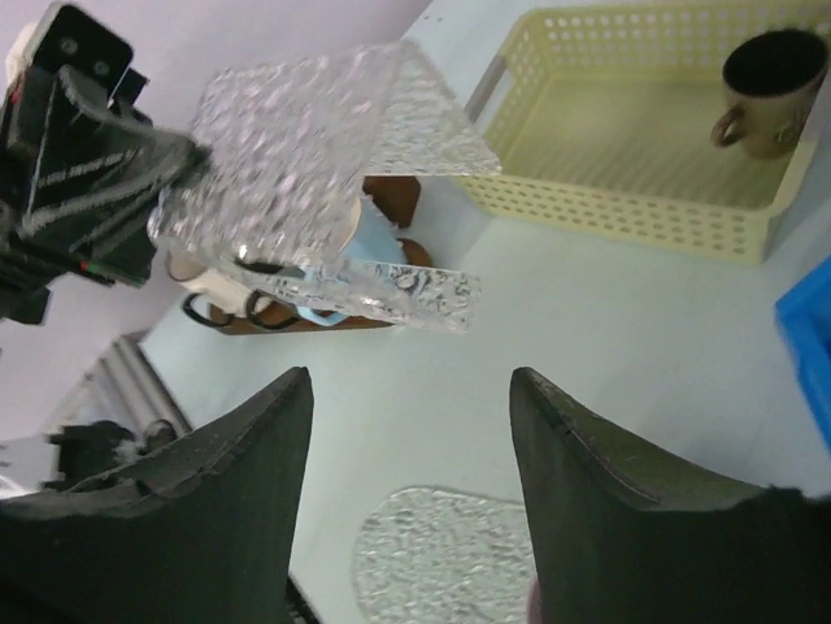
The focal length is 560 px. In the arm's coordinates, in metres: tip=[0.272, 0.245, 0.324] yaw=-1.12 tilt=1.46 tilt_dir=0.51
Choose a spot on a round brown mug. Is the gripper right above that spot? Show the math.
Round brown mug: pixel (775, 68)
Spot straight below the gripper: (632, 549)
Error right in the picture ≈ 0.183 m
Error up in the picture ≈ 0.316 m
Picture right, in the arm's axes = (cos(yaw), sin(yaw)) = (cos(-1.12), sin(-1.12)) = (0.436, -0.900)
Picture up, in the arm's axes = (-sin(yaw), cos(yaw)) = (0.900, 0.436)
Move = error right · picture right + error up · picture up = 0.183 · (0.436, -0.900) + 0.316 · (0.900, 0.436) = (0.364, -0.027) m
New position = tip + move = (0.272, 0.245) + (0.364, -0.027) = (0.636, 0.218) m
Distance to move = √(0.364² + (-0.027)²) = 0.365 m
Lined up (within 0.02 m)? 0.365 ≥ 0.02, so no
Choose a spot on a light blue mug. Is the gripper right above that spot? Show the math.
Light blue mug: pixel (373, 246)
Spot straight below the gripper: (632, 549)
Error right in the picture ≈ -0.148 m
Error up in the picture ≈ 0.243 m
Picture right, in the arm's axes = (cos(yaw), sin(yaw)) = (cos(-1.12), sin(-1.12)) = (0.436, -0.900)
Picture up, in the arm's axes = (-sin(yaw), cos(yaw)) = (0.900, 0.436)
Move = error right · picture right + error up · picture up = -0.148 · (0.436, -0.900) + 0.243 · (0.900, 0.436) = (0.154, 0.239) m
New position = tip + move = (0.272, 0.245) + (0.154, 0.239) = (0.426, 0.484) m
Distance to move = √(0.154² + 0.239²) = 0.284 m
Lined up (within 0.02 m)? 0.284 ≥ 0.02, so no
